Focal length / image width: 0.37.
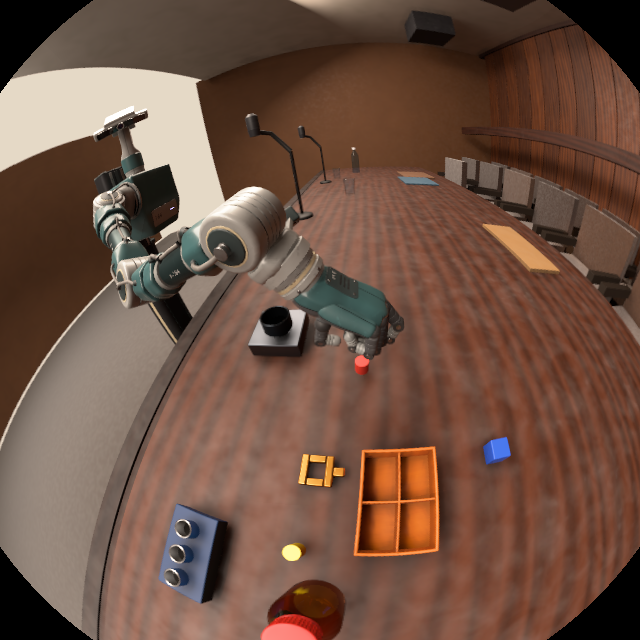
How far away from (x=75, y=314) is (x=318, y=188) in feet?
14.835

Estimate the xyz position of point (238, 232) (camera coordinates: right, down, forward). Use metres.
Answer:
(-0.068, -0.073, 0.180)

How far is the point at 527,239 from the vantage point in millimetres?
668

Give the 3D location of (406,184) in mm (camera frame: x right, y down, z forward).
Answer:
(627, -983, 1442)

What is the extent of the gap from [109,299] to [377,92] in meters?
5.430

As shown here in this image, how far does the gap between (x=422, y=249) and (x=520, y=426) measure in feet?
1.831

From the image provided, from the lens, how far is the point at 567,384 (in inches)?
9.81

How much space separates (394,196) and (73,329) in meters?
4.581

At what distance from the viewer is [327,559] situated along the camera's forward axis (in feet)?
0.558

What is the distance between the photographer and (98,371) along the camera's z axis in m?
1.527

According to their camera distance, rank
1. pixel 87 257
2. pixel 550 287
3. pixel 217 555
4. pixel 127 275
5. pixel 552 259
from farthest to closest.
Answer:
pixel 87 257
pixel 552 259
pixel 550 287
pixel 127 275
pixel 217 555

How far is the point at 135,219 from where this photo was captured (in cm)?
53.8

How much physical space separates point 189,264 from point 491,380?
46.1 cm

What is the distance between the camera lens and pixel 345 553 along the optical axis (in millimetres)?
174

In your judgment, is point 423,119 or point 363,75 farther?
point 423,119

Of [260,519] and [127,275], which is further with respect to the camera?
[127,275]

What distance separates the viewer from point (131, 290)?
323 millimetres

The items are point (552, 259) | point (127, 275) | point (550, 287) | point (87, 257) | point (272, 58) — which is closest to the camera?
point (127, 275)

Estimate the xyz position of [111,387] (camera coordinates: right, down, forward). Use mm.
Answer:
(-1734, 561, 1369)

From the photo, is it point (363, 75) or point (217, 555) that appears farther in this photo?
point (363, 75)

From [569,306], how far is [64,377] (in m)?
3.856

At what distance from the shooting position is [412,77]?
84.27 inches

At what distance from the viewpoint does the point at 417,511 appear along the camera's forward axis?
196 millimetres
